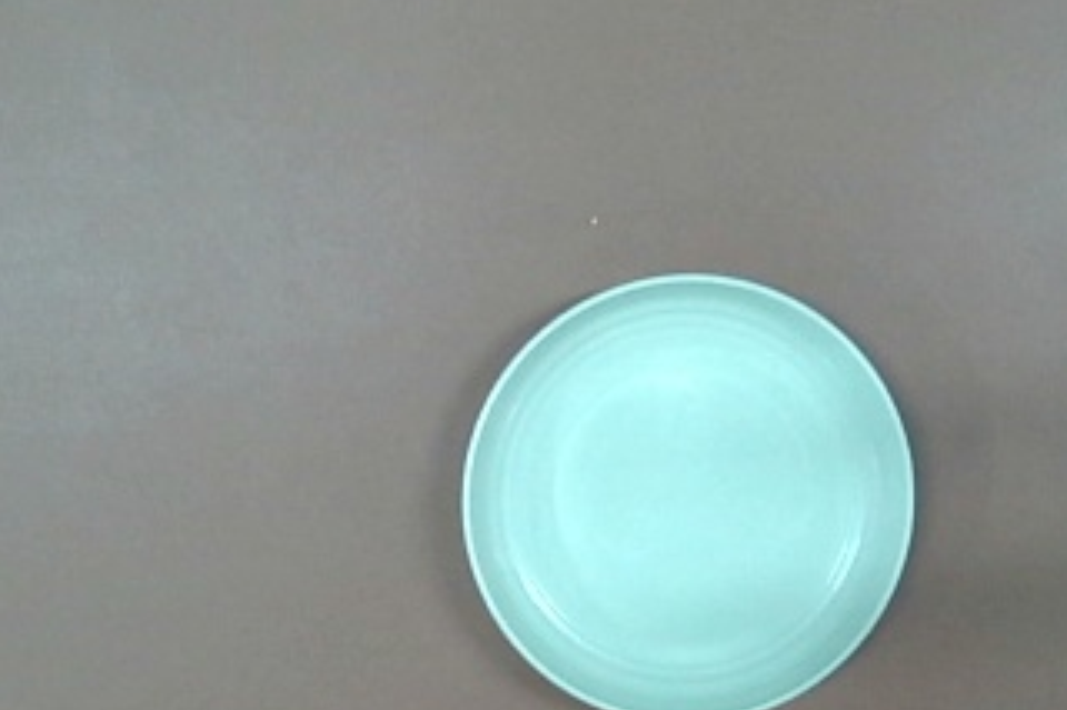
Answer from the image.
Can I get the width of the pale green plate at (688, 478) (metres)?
I'd estimate 0.184 m.
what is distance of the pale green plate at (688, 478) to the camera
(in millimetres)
I'd say 541 mm.
